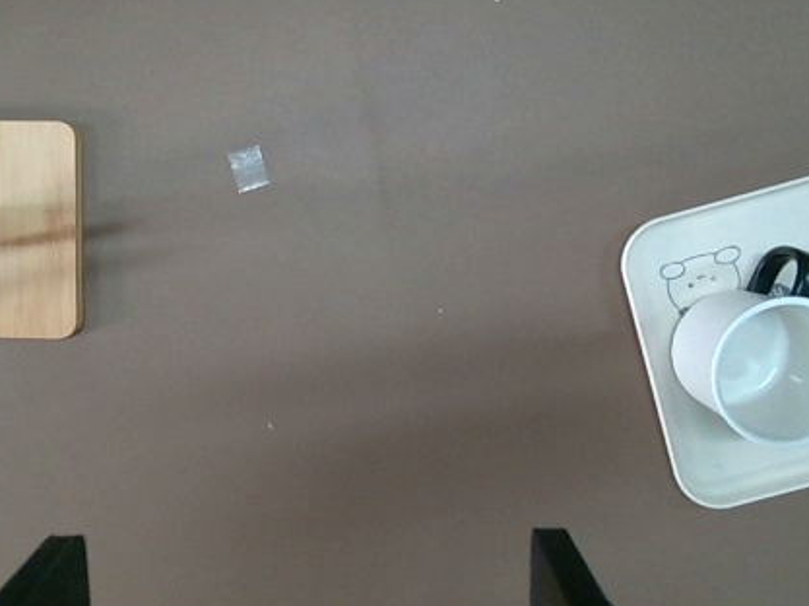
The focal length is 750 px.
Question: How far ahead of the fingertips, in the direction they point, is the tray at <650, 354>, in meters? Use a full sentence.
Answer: Moving straight along its axis, the tool tip reaches the level of the tray at <650, 354> after 0.383 m.

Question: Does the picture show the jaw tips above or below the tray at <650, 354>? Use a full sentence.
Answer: In the picture, the jaw tips are below the tray at <650, 354>.

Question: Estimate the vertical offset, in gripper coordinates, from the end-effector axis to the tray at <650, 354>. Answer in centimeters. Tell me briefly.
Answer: You'd move 3.7 cm down.

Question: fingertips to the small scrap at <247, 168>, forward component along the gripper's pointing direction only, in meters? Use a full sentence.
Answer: The forward distance from the fingertips along the approach axis to the small scrap at <247, 168> is 0.398 m.

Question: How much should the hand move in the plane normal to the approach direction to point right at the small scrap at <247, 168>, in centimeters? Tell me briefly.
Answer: Move 7.4 cm to the left and 9.9 cm up.

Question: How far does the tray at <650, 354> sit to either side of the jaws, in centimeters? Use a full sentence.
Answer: The horizontal offset in the image from the tool tip to the tray at <650, 354> is 22.2 cm to the right.

